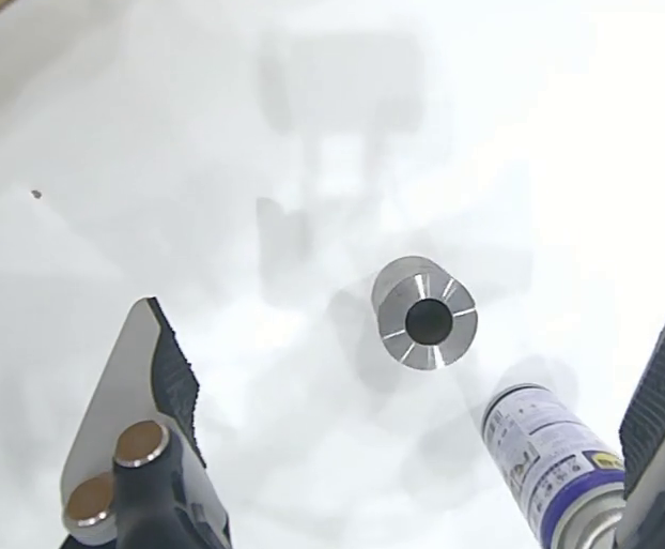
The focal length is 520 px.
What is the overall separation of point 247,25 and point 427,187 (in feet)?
0.34

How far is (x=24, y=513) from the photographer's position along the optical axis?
0.880ft

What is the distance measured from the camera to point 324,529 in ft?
0.87

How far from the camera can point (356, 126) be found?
9.05 inches

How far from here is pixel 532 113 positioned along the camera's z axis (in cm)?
22.5

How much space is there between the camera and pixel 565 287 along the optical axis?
240mm

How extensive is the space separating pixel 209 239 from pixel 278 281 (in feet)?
0.12

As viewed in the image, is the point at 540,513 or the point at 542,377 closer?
the point at 540,513

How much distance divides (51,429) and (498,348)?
204mm

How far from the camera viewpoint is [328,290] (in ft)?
0.80

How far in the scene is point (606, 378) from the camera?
0.814ft

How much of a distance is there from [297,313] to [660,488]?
0.19 meters

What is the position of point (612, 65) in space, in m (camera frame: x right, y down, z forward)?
(0.127, -0.096, 0.218)

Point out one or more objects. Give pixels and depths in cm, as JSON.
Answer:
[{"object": "upright socket", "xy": [426, 322], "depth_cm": 19.6}]

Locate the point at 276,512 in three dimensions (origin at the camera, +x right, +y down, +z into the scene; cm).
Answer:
(-2.7, 11.5, 26.5)

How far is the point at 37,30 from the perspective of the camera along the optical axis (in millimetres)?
227
